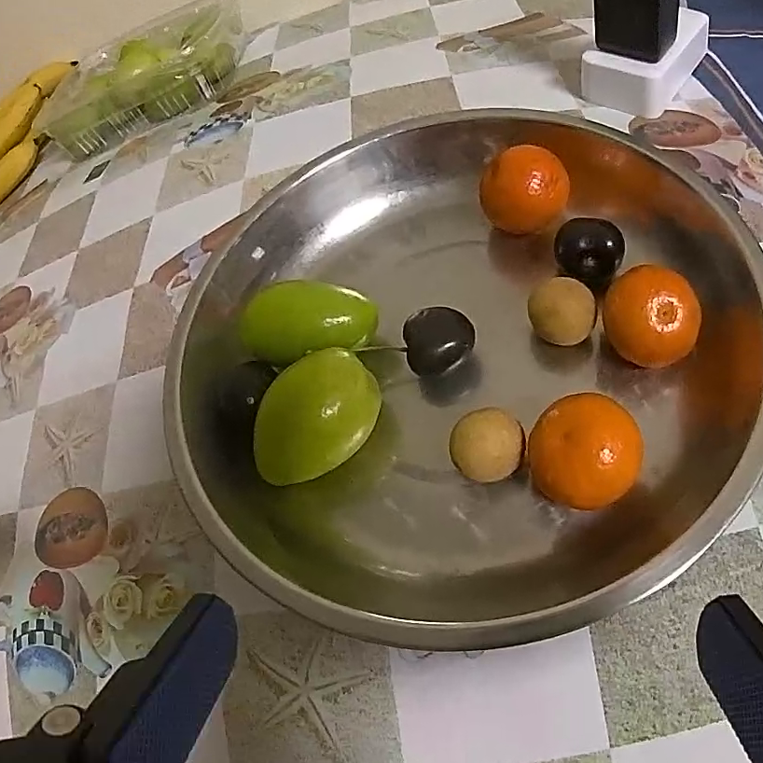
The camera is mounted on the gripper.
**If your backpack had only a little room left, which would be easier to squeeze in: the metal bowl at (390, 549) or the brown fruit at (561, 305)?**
the brown fruit

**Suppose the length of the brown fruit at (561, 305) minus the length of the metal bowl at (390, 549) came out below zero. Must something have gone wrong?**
no

